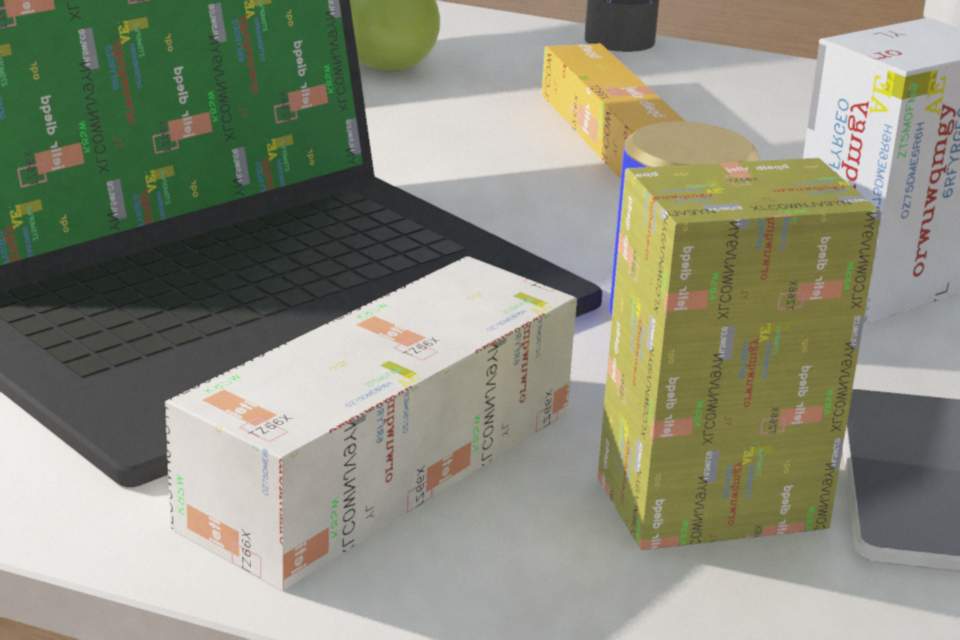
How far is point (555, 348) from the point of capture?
0.872 m

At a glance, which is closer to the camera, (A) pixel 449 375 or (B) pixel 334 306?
(A) pixel 449 375

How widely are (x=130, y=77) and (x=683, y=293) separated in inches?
16.80

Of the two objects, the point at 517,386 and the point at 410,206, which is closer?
the point at 517,386

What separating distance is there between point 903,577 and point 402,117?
615mm

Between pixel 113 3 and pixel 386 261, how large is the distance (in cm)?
21.7

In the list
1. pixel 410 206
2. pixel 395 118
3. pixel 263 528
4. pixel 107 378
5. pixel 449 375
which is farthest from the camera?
pixel 395 118

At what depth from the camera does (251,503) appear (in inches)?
29.43

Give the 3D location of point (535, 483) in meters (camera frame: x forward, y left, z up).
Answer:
(0.843, -0.027, -0.079)

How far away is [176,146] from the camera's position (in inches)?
41.26

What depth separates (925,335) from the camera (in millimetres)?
1005

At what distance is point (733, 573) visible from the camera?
0.783m

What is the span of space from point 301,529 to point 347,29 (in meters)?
0.463

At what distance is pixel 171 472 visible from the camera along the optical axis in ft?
2.550

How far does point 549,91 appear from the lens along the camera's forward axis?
1320 mm

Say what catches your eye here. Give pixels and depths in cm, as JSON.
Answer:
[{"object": "box", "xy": [733, 348], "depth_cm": 75.7}]

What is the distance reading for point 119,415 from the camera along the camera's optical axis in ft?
2.814

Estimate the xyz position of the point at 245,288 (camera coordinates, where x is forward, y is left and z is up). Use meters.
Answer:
(0.988, 0.133, 0.018)
